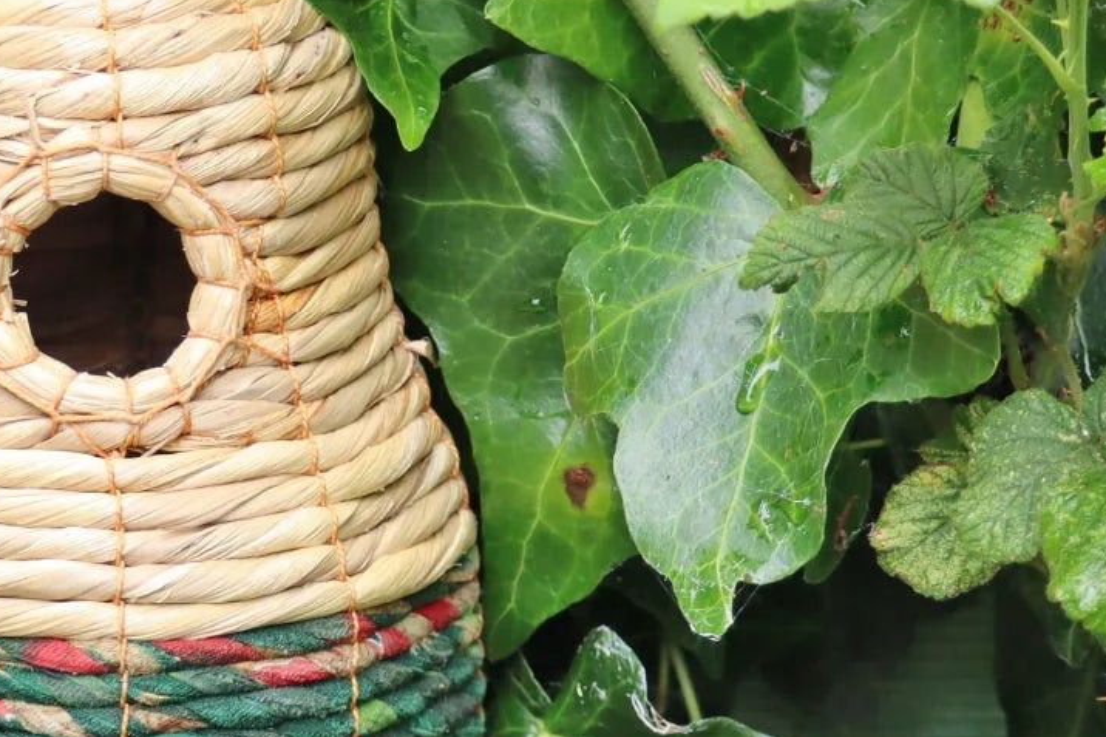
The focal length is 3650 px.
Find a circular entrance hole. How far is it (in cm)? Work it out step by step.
Location: (104, 286)
Opposite edges: (28, 237), (186, 334)
Span in the image = √((186 − 28)² + (334 − 237)²) = 185 px
Physical span ≈ 3.5 cm
Distance = focal length × physical span ÷ span in the image = 3650 × 3.5 ÷ 185 = 69.1 cm
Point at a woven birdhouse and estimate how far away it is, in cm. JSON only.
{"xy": [139, 515], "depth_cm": 57.6}
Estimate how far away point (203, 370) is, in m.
0.578
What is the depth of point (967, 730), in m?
0.715
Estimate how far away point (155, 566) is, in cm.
57.6
